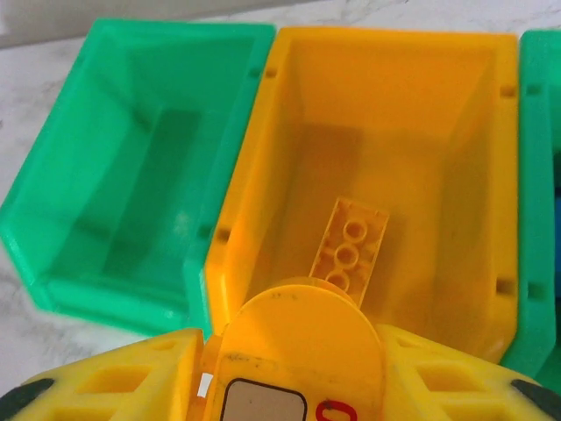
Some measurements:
Q: Verify: the spot at pixel (277, 368) has smaller depth from the camera than the spot at pixel (38, 284). Answer yes or no.
A: Yes
Q: distance the rounded yellow-orange lego at (302, 338) and the spot at pixel (429, 288)
Use a full sentence.
A: Between the rounded yellow-orange lego at (302, 338) and the spot at pixel (429, 288), the distance is 15 centimeters.
Q: In this photo, does the rounded yellow-orange lego at (302, 338) lie less than 3.5 centimeters from the point the shot was taken from? Answer yes or no.
A: No
Q: How do the spot at pixel (97, 268) and the spot at pixel (429, 288) compare, which is closer to the camera? Use a full sentence.
A: Looking at the spot at pixel (97, 268) and the spot at pixel (429, 288), what sits nearer the lens is the spot at pixel (429, 288).
Q: How far apart are the spot at pixel (38, 284) and the spot at pixel (79, 150) in real space, point to point? Use a full sentence.
A: The 3D distance between the spot at pixel (38, 284) and the spot at pixel (79, 150) comes to 8 centimeters.
Q: Work out how far the spot at pixel (252, 31) is from the camera's viewpoint. Use a full sentence.
A: The camera sees the spot at pixel (252, 31) at a depth of 19 centimeters.
Q: Would you say the spot at pixel (79, 150) or the spot at pixel (435, 54) is farther from the camera? Use a full sentence.
A: In terms of distance to the camera, between the spot at pixel (79, 150) and the spot at pixel (435, 54) the larger belongs to the spot at pixel (79, 150).
